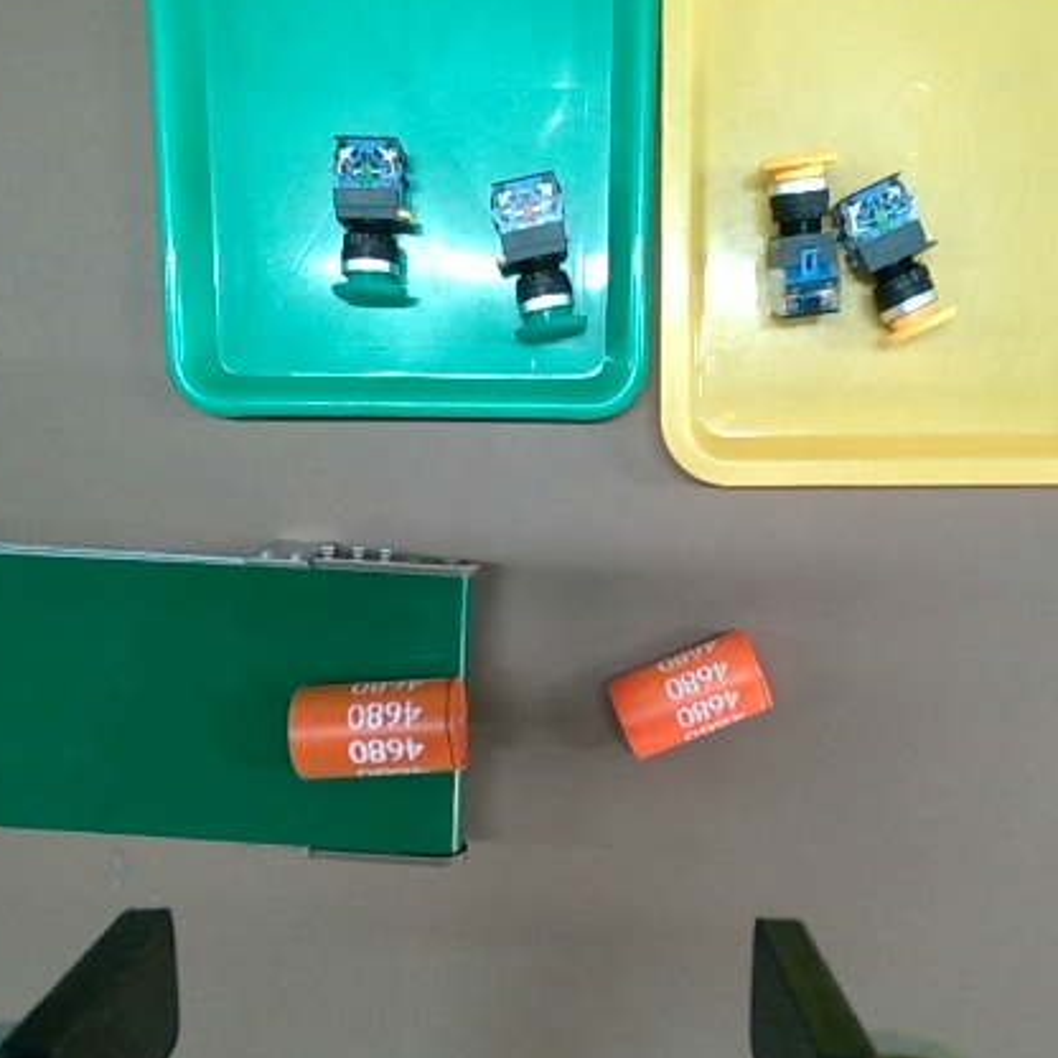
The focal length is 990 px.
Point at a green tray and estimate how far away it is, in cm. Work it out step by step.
Position in the image: (499, 72)
Endpoints: (161, 194), (652, 194)
Size in pixels = 652 - 161 = 491 px
True size: about 25.1 cm
Depth = focal length * true size / size in pixels = 990 * 25.1 / 491 = 50.6 cm
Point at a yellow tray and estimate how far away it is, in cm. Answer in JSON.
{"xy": [1036, 103], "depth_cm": 50.1}
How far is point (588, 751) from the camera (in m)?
0.58
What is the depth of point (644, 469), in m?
0.55
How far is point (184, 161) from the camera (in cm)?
50.5
